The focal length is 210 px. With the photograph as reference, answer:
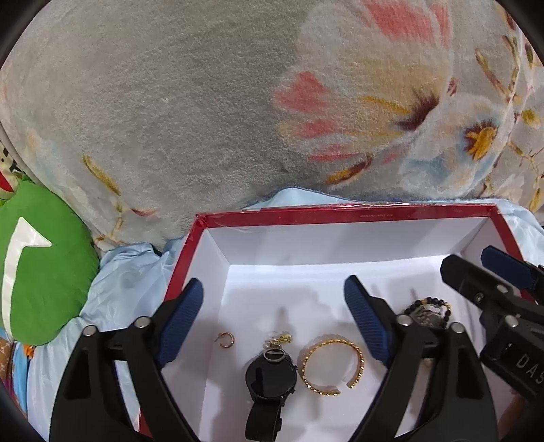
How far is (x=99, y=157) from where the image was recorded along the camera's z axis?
0.168 metres

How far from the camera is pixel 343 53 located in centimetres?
11.2

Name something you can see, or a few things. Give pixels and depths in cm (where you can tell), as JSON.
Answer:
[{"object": "gold open bangle", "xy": [332, 364]}, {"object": "red-rimmed box", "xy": [340, 215], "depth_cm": 17.0}, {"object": "green cushion", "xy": [40, 272]}, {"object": "black watch", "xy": [271, 377], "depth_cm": 14.3}, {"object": "small gold hoop earring", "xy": [226, 339]}, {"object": "flowered plush blanket", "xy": [204, 102], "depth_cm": 14.8}]

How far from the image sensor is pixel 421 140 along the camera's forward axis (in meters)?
0.172

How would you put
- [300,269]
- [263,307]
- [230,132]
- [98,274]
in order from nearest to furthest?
[230,132] → [263,307] → [300,269] → [98,274]

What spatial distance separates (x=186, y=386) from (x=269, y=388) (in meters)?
0.072

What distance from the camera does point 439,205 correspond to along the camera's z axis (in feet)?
0.480

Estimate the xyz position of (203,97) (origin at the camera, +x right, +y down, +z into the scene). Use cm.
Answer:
(-5.6, -10.1, 14.4)

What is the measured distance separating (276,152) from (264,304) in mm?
156

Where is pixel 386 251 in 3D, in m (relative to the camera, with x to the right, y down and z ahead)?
(0.123, 0.033, 0.200)

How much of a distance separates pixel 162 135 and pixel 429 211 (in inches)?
10.18

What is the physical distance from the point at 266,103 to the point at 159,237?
247 mm

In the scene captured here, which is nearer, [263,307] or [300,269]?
[263,307]

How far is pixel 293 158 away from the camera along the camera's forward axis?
19.9 centimetres

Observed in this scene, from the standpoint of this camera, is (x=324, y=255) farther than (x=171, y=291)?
Yes

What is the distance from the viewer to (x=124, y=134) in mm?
156

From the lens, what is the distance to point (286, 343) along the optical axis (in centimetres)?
17.7

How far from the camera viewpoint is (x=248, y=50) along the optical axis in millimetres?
114
